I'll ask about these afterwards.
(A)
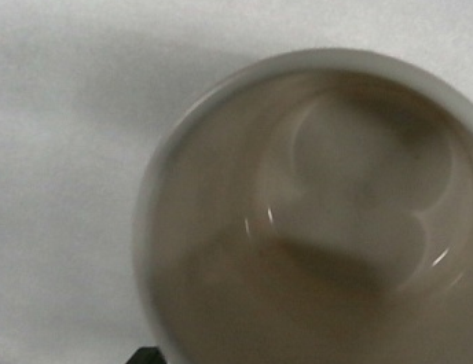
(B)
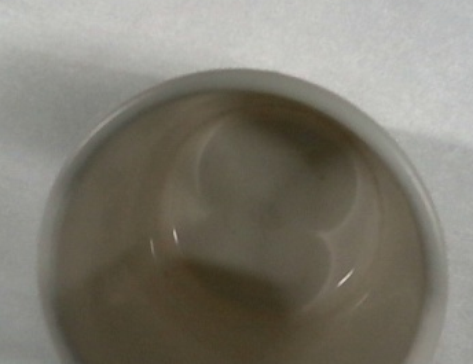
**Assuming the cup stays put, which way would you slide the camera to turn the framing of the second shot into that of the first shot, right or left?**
left

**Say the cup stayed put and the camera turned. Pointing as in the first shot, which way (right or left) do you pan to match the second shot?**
right

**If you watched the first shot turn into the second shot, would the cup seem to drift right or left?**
left

